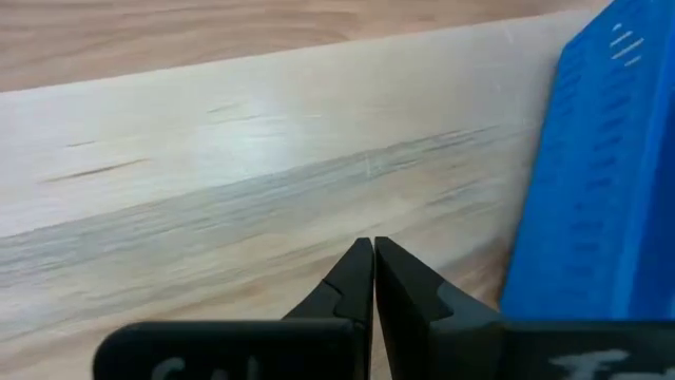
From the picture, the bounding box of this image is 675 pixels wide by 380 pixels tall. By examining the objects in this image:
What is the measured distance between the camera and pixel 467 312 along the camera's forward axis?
2.37 inches

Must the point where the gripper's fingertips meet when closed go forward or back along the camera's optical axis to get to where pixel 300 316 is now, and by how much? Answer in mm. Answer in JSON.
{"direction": "back", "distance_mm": 50}

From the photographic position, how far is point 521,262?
12.8cm

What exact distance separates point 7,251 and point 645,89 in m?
0.194

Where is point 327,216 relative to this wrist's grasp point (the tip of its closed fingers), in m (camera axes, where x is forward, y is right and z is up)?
(0.017, -0.015, 0.010)

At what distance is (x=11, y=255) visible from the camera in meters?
0.101

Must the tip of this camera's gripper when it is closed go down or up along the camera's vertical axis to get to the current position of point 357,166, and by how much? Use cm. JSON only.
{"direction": "up", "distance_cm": 2.9}

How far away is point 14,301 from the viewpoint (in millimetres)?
100

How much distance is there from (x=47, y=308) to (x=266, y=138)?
0.085 m

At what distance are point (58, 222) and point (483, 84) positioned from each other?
0.166 metres

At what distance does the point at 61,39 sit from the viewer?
0.357 feet

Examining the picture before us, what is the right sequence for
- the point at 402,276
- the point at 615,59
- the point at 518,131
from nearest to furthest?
the point at 402,276, the point at 615,59, the point at 518,131

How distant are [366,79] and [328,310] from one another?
0.099m

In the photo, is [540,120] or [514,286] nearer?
[514,286]

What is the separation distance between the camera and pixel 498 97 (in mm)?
150

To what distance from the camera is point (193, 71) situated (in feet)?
0.389

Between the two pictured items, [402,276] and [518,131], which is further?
[518,131]

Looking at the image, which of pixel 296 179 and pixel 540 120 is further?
pixel 540 120

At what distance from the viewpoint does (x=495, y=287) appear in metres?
0.141

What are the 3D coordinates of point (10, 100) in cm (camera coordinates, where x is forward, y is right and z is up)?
(10.4, -10.2, 2.8)

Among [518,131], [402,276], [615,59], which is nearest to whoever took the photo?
[402,276]

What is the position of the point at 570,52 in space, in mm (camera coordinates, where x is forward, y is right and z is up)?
(149, 101, 62)

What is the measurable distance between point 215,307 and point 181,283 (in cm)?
1.4

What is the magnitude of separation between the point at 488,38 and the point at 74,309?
0.187m

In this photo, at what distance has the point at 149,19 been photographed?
0.116 metres

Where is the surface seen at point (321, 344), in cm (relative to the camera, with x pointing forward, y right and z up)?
(3.5, -0.2, -1.6)

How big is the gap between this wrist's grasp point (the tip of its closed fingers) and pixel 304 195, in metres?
0.033
